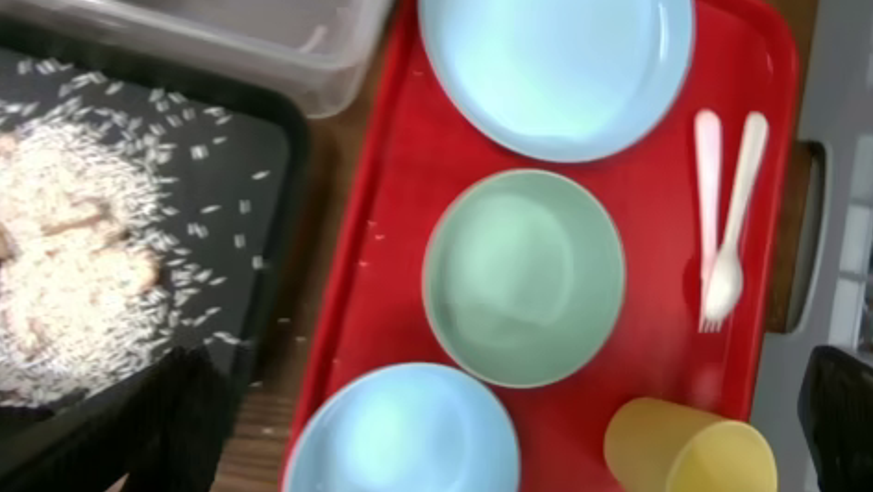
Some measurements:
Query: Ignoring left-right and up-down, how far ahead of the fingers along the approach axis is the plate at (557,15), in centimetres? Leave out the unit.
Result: 32.5
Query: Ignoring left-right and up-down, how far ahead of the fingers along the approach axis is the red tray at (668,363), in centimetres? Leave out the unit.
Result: 24.1
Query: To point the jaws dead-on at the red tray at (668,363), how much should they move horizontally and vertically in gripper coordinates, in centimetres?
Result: 10.6 right, then 23.4 down
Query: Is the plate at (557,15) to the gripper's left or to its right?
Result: right
